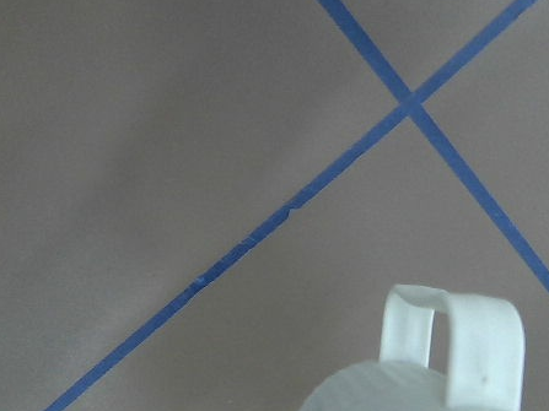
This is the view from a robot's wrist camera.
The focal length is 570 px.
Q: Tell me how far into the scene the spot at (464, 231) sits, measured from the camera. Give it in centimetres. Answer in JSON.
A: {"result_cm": 41.2}
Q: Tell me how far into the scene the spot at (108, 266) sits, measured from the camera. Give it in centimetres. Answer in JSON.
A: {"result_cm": 38.6}
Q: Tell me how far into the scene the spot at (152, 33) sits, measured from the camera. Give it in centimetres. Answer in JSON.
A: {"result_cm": 33.5}
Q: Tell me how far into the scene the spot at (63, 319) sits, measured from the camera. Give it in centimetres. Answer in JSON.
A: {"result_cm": 39.6}
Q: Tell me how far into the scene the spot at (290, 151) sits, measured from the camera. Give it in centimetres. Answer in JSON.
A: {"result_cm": 37.3}
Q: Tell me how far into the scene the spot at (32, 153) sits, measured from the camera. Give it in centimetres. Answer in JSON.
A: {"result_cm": 35.1}
